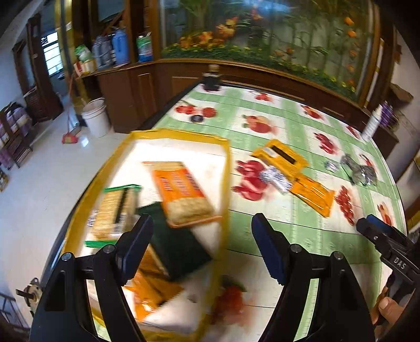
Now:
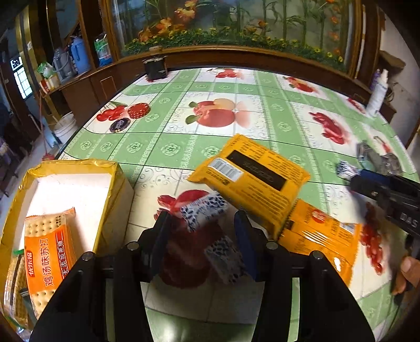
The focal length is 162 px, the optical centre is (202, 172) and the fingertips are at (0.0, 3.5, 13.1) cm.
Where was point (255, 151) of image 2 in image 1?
[283, 147]
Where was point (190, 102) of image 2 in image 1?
[242, 114]
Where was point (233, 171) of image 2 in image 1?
[273, 153]
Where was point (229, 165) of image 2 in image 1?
[271, 150]
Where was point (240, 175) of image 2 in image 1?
[276, 155]
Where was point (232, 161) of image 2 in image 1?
[273, 149]
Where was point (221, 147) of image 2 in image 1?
[264, 143]
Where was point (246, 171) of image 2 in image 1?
[279, 155]
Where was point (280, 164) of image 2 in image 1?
[294, 155]
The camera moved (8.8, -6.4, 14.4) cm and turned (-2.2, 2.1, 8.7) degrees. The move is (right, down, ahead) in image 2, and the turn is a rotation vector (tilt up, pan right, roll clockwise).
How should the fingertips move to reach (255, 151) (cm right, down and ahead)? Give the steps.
Match in image 1: (283, 147)
Lens distortion: too large to triangulate
Estimated depth ≈ 15.2 cm
Right of the camera ≈ 5.3 cm
Down from the camera ≈ -2.1 cm
From the fingertips = (right, down, depth) − fingertips = (5.3, -2.1, 15.2) − (0.0, 3.5, 13.1) = (5.3, -5.6, 2.1) cm
Between the fingers? no
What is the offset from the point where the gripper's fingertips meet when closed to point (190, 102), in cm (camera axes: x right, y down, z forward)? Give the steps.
Match in image 1: (242, 114)
Lens distortion: too large to triangulate
Estimated depth ≈ 25.9 cm
Right of the camera ≈ -2.0 cm
Down from the camera ≈ -12.1 cm
From the fingertips = (right, down, depth) − fingertips = (-2.0, -12.1, 25.9) − (0.0, 3.5, 13.1) = (-2.0, -15.6, 12.8) cm
Between the fingers? no
